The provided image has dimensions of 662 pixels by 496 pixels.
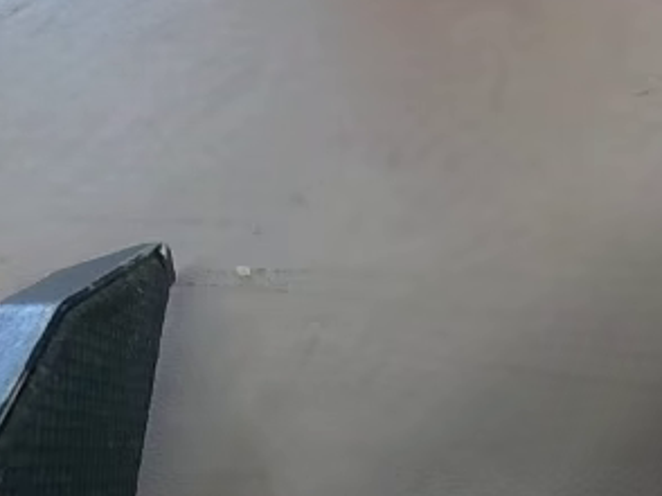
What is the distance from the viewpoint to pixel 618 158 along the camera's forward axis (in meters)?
0.12

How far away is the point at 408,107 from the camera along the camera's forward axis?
12.9 centimetres

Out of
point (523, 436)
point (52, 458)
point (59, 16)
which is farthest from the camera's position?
point (59, 16)

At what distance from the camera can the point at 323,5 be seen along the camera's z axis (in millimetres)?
148

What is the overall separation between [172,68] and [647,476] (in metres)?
0.09

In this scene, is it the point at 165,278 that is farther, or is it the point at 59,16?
the point at 59,16

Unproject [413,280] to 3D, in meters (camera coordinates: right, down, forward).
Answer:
(0.010, 0.004, 0.110)

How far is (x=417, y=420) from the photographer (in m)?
0.10

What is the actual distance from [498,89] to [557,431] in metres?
0.05

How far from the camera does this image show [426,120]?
12.6cm

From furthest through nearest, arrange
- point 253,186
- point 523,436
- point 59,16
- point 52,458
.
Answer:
point 59,16, point 253,186, point 523,436, point 52,458

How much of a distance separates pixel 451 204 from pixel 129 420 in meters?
0.05

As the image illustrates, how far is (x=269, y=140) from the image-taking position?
129 millimetres

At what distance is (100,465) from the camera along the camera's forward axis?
0.08 meters

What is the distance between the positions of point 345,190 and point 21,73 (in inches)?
2.51

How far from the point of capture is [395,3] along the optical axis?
0.477 feet

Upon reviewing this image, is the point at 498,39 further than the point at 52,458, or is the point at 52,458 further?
the point at 498,39

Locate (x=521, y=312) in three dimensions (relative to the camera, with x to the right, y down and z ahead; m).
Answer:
(0.022, 0.007, 0.105)

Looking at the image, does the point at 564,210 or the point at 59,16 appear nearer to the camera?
the point at 564,210

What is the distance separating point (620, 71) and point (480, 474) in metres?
0.06

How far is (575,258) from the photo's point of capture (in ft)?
0.35

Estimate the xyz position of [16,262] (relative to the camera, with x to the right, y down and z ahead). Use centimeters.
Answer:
(-4.2, 0.2, 12.2)
